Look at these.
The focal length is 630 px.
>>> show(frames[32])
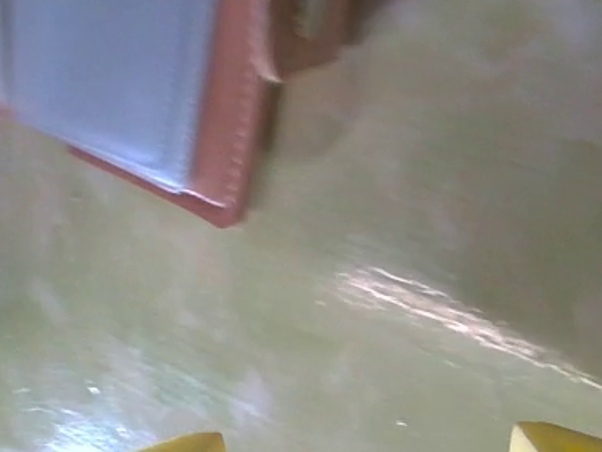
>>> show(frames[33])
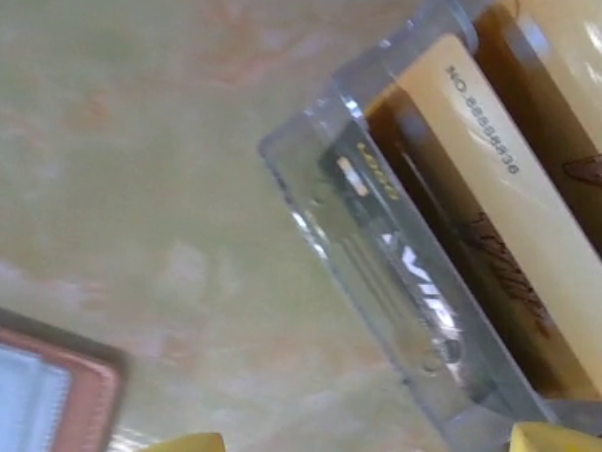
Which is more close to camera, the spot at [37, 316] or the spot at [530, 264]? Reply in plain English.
The spot at [530, 264] is closest.
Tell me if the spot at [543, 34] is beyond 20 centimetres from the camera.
No
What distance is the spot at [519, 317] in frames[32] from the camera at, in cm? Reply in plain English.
I'd estimate 11.0 centimetres.
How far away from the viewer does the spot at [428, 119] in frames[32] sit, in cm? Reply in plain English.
I'd estimate 11.1 centimetres.
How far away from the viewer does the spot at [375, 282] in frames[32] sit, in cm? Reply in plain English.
Roughly 12.6 centimetres.
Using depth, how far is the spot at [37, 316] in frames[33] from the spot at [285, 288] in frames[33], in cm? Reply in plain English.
7.8 centimetres or so.
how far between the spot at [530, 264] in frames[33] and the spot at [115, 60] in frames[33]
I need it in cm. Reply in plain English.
My estimate is 13.8 centimetres.
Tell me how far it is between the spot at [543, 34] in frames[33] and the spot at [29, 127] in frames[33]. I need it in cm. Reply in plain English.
The distance is about 15.6 centimetres.
